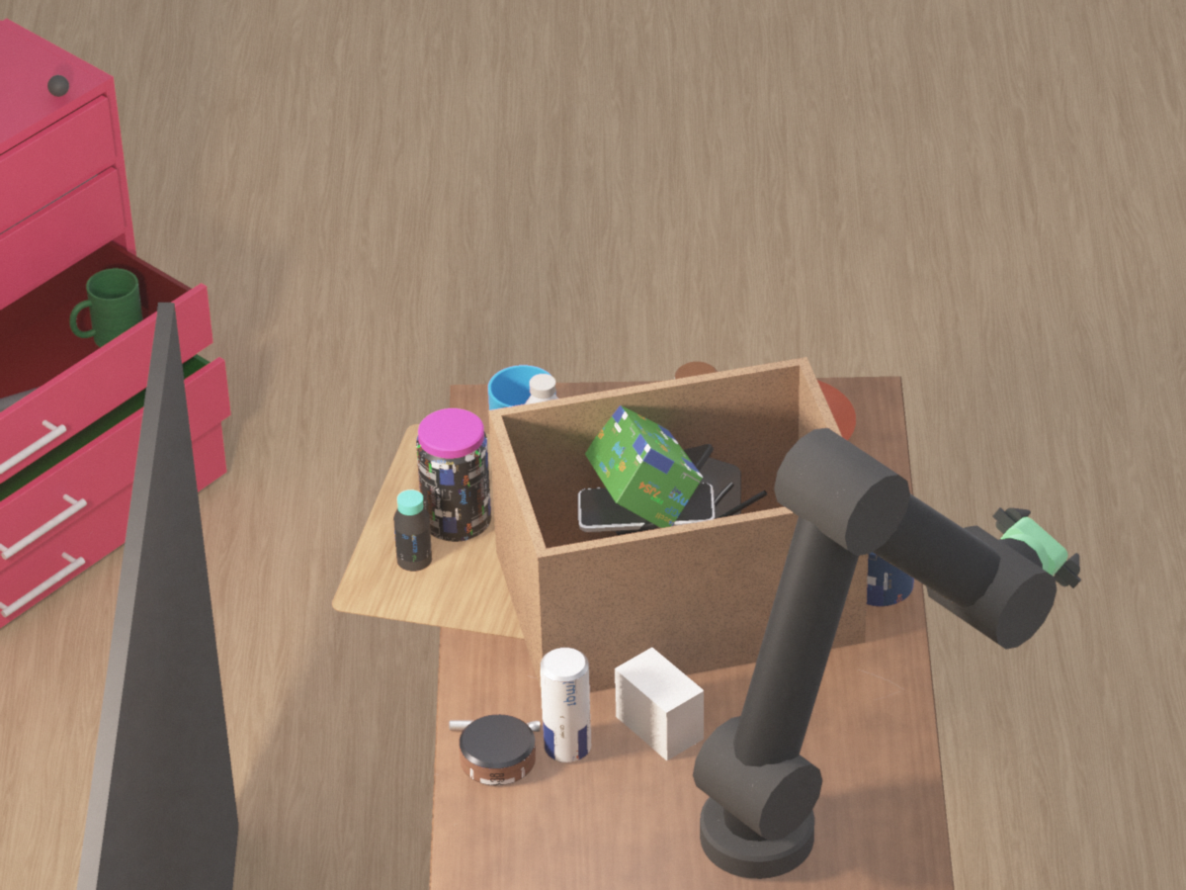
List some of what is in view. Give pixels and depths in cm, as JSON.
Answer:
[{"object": "can", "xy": [565, 705], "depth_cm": 409.2}]

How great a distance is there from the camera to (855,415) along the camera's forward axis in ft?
15.011

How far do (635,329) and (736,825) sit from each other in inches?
82.80

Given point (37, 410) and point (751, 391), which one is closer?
point (751, 391)

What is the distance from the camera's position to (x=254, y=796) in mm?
5242

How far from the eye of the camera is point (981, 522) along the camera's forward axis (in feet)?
18.522

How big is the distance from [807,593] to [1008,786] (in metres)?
1.451

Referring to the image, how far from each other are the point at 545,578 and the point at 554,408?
0.850 ft

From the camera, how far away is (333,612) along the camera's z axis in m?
5.527

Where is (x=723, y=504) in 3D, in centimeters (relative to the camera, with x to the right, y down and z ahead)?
(15.2, 6.9, 431.3)

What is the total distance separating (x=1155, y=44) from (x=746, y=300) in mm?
1031

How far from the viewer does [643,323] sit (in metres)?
6.032

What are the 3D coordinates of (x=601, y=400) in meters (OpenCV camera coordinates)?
(0.010, -0.051, 4.295)

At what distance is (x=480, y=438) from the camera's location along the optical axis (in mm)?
4361

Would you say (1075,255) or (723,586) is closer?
(723,586)

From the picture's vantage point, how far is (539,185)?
632.6cm

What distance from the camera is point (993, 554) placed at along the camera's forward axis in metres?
3.953

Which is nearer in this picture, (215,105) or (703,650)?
(703,650)
